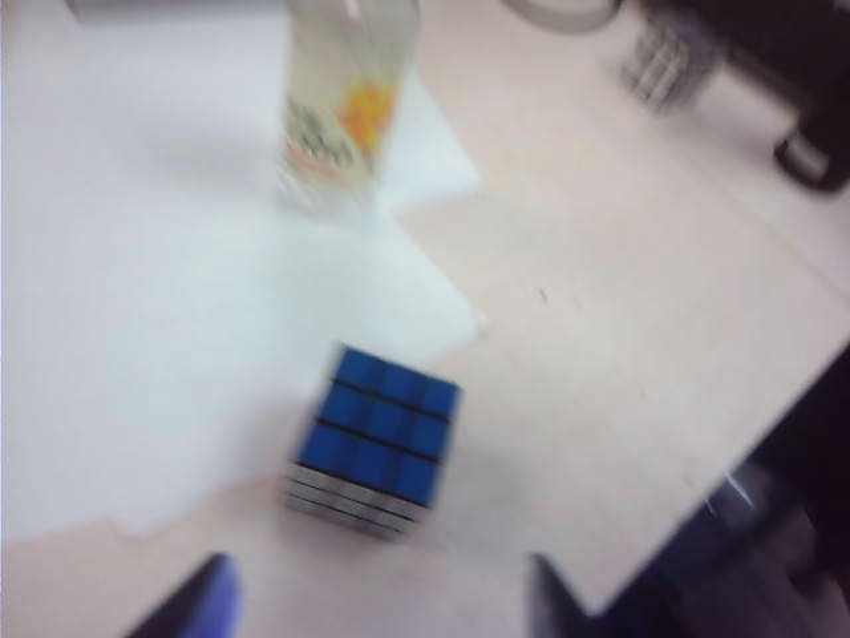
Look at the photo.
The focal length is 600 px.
Prompt: How long is the cube in reality?
Response: 7.6 centimetres

Prompt: I'm wondering whether the cube is less wide than 2.5 centimetres. (yes/no)
Response: No

